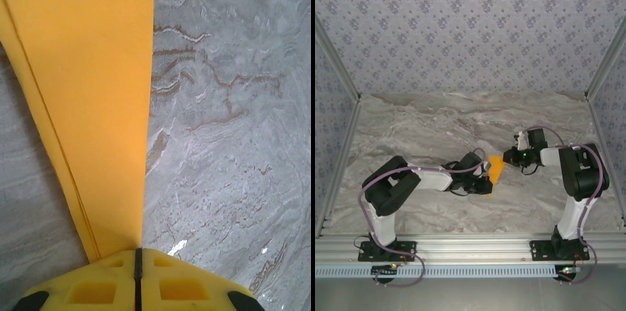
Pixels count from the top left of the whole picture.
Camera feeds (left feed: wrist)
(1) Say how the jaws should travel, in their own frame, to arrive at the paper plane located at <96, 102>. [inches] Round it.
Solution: 0 inches to the left, 2 inches up, 0 inches forward.
